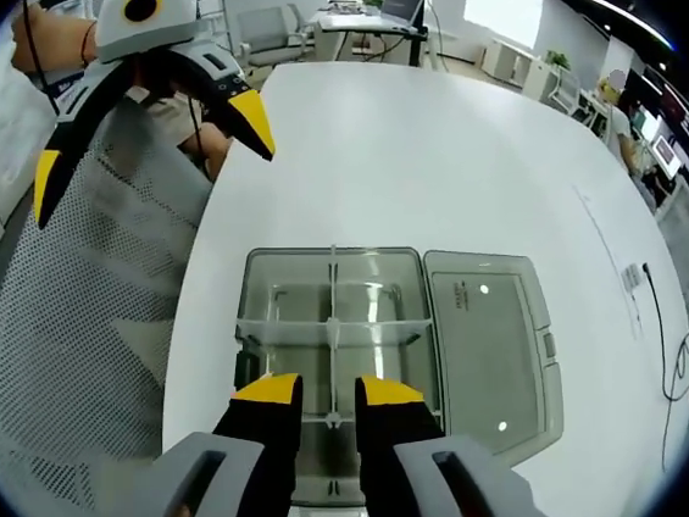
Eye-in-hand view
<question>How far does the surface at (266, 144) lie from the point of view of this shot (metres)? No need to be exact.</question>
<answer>0.14</answer>
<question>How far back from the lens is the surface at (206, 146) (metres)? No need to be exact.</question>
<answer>0.81</answer>
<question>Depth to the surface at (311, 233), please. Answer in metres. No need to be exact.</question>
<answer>0.24</answer>
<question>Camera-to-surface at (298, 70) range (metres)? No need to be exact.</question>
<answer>0.50</answer>
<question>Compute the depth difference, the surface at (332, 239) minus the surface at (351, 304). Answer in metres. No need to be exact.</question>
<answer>0.03</answer>
